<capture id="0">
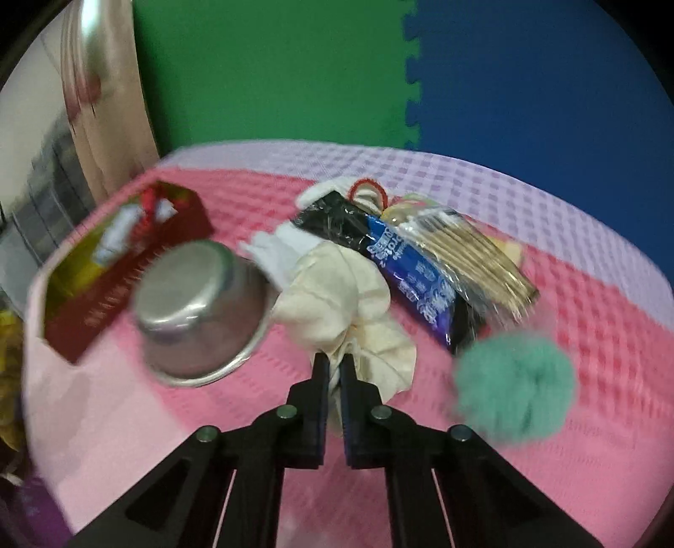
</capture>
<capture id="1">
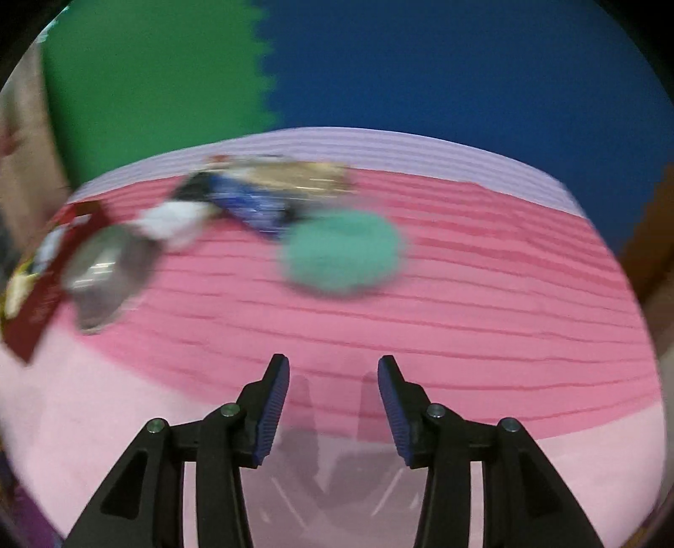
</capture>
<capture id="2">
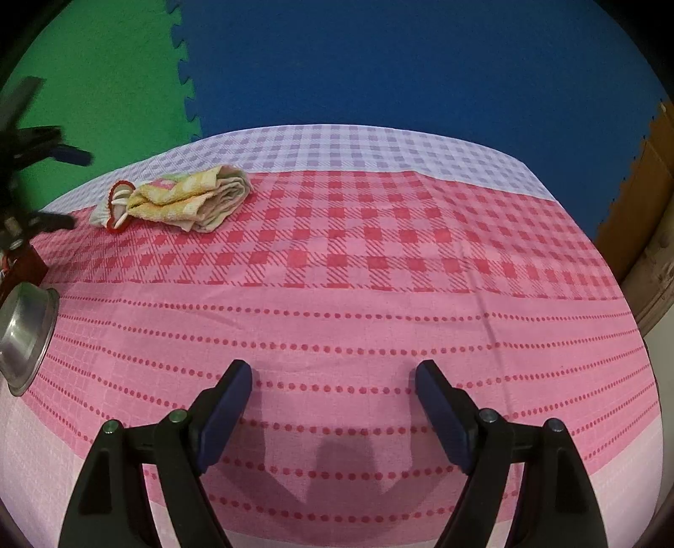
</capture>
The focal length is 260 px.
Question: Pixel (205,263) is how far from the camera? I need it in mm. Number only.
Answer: 161

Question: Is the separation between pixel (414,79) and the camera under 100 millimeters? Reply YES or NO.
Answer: NO.

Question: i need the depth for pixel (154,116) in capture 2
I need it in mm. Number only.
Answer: 279

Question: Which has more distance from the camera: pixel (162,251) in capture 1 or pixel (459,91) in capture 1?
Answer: pixel (459,91) in capture 1

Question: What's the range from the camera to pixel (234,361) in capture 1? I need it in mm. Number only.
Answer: 146

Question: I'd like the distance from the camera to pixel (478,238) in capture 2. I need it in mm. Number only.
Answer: 171

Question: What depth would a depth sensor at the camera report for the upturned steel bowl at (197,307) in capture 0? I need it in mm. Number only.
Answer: 141

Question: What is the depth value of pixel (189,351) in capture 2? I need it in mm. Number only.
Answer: 121

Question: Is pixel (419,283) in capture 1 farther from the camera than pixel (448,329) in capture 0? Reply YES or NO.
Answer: YES.

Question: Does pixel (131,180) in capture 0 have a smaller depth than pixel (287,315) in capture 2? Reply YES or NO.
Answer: NO.

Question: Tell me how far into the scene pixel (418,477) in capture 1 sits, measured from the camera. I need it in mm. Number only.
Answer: 101

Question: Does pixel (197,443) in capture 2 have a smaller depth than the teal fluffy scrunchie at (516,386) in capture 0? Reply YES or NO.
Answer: YES.

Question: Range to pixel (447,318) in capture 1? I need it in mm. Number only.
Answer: 160

